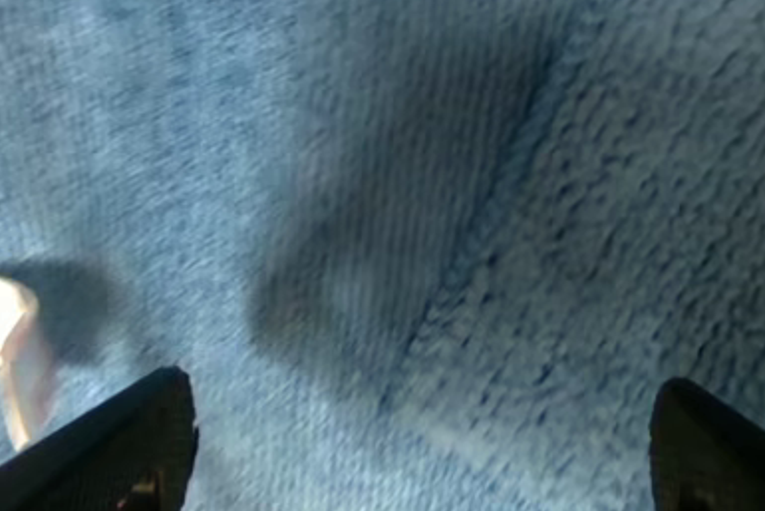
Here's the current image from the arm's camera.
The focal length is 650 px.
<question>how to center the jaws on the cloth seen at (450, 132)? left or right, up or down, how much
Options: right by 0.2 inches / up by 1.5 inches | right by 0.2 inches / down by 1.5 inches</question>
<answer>right by 0.2 inches / up by 1.5 inches</answer>
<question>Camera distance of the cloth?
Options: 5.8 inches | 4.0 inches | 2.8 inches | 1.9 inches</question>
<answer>4.0 inches</answer>
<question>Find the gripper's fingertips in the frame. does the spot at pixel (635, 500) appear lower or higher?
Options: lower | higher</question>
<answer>lower</answer>
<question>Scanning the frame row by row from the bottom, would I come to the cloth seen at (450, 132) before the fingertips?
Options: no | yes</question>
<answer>no</answer>
